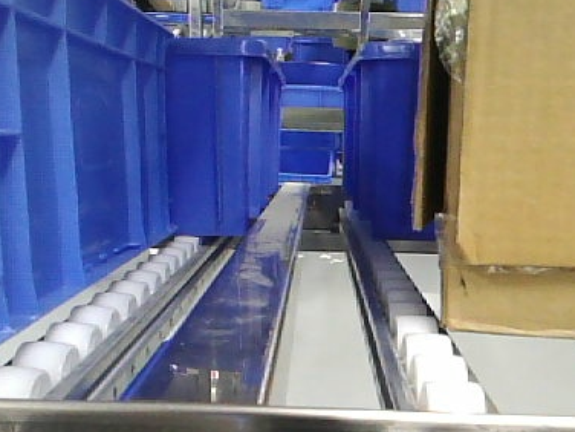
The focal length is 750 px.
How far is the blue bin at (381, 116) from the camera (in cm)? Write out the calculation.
Physical size ~ 17.2 cm
Endpoints: (376, 42), (391, 238)
Apparent size = sqrt((391 - 376)**2 + (238 - 42)**2) = 197 px
Distance from the camera = focal length * physical size / apparent size = 750 * 17.2 / 197 = 65.5 cm
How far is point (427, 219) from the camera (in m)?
0.373
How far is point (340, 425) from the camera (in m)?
0.209
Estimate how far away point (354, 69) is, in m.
0.741
